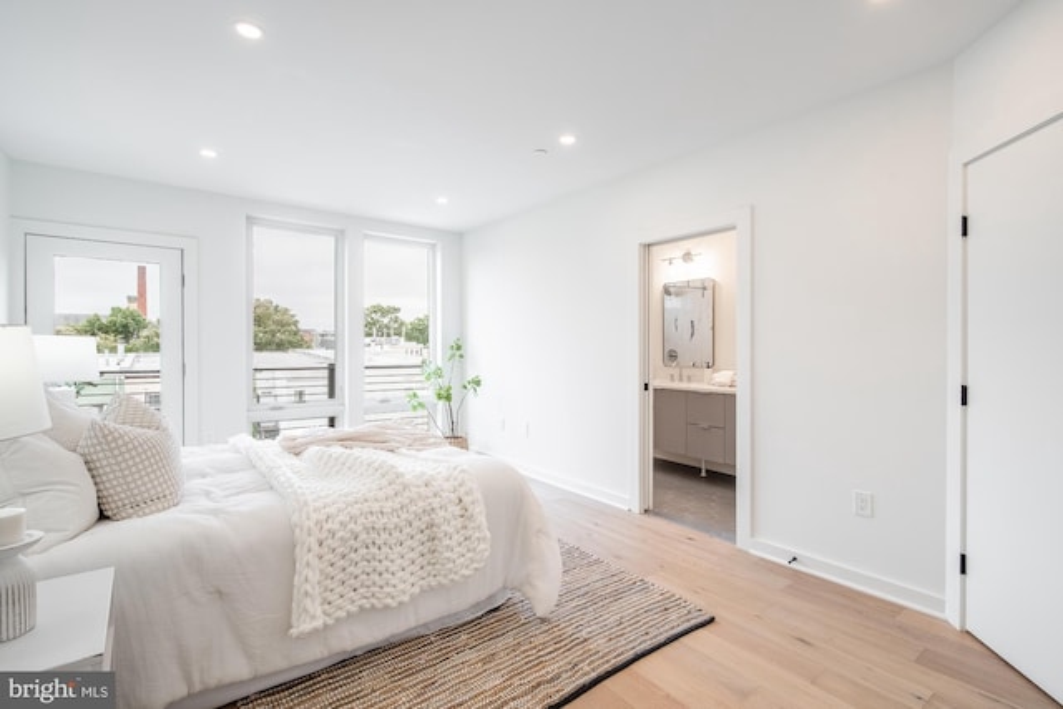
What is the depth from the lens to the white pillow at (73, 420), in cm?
173.9
